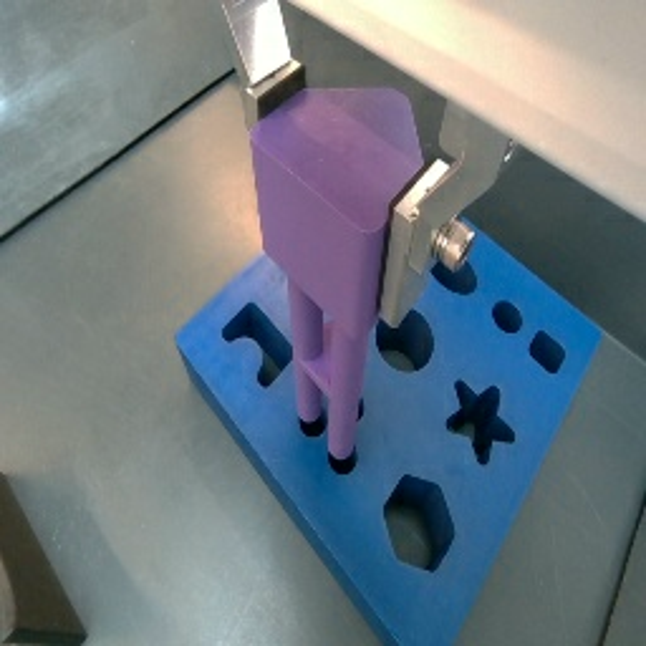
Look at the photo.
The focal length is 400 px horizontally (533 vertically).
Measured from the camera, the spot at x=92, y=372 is 13 inches away.
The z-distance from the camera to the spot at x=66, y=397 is 13 inches.
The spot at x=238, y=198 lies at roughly 16 inches from the camera.
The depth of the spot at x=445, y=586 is 9 inches.
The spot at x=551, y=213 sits 13 inches from the camera.
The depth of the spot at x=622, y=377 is 13 inches.
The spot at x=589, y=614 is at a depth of 10 inches.
